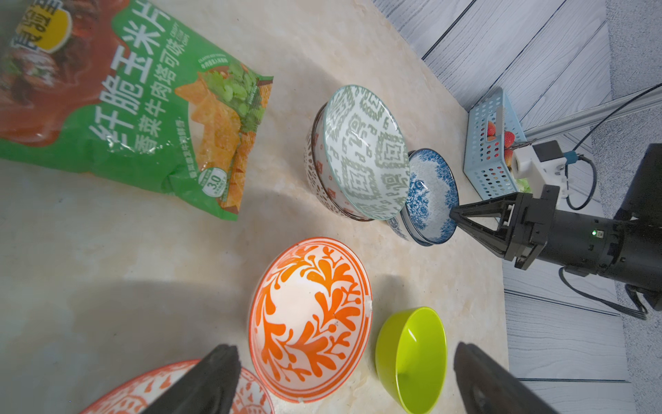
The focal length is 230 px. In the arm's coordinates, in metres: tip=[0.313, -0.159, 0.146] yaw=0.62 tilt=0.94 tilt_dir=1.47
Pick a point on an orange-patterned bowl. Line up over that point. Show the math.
Orange-patterned bowl: at (311, 308)
Going straight down, the gripper lands at: (253, 314)
Gap right in the picture ≈ 0.070 m
Gap up in the picture ≈ -0.008 m (as if seen from straight overhead; perspective puts the point's pixel above the landing spot)
Picture right, in the arm's axes = (cos(yaw), sin(yaw)) = (cos(0.62), sin(0.62)) = (0.814, 0.581)
Picture up, in the arm's axes = (-sin(yaw), cos(yaw)) = (-0.581, 0.814)
Move = gap right × picture right + gap up × picture up = 0.070 × (0.814, 0.581) + (-0.008) × (-0.581, 0.814) = (0.062, 0.034) m
Goal = tip + move = (0.313, -0.159) + (0.062, 0.034) = (0.375, -0.125) m
Distance to move = √(0.062² + 0.034²) = 0.071 m
Lined up before moving (within 0.02 m)? 0.071 ≥ 0.02, so no
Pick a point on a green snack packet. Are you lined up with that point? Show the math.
Green snack packet: at (127, 102)
Going straight down, the gripper lands at: (253, 314)
Gap right in the picture ≈ -0.078 m
Gap up in the picture ≈ 0.117 m
Picture right, in the arm's axes = (cos(yaw), sin(yaw)) = (cos(0.62), sin(0.62)) = (0.814, 0.581)
Picture up, in the arm's axes = (-sin(yaw), cos(yaw)) = (-0.581, 0.814)
Move = gap right × picture right + gap up × picture up = -0.078 × (0.814, 0.581) + 0.117 × (-0.581, 0.814) = (-0.131, 0.050) m
Goal = tip + move = (0.313, -0.159) + (-0.131, 0.050) = (0.182, -0.109) m
Distance to move = √((-0.131)² + 0.050²) = 0.140 m
Lined up (within 0.02 m)? 0.140 ≥ 0.02, so no
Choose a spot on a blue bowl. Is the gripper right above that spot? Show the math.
Blue bowl: at (433, 197)
Going straight down, the gripper lands at: (253, 314)
Gap right in the picture ≈ 0.240 m
Gap up in the picture ≈ 0.115 m
Picture right, in the arm's axes = (cos(yaw), sin(yaw)) = (cos(0.62), sin(0.62)) = (0.814, 0.581)
Picture up, in the arm's axes = (-sin(yaw), cos(yaw)) = (-0.581, 0.814)
Move = gap right × picture right + gap up × picture up = 0.240 × (0.814, 0.581) + 0.115 × (-0.581, 0.814) = (0.129, 0.233) m
Goal = tip + move = (0.313, -0.159) + (0.129, 0.233) = (0.442, 0.074) m
Distance to move = √(0.129² + 0.233²) = 0.266 m
Lined up (within 0.02 m)? 0.266 ≥ 0.02, so no
